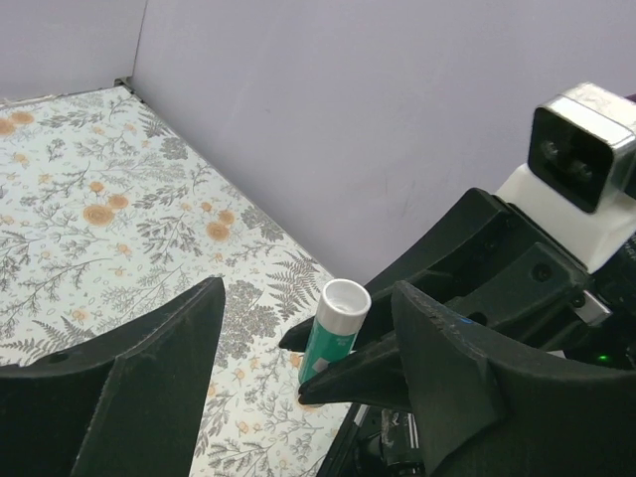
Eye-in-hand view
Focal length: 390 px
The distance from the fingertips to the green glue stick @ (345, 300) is 1.7 centimetres.
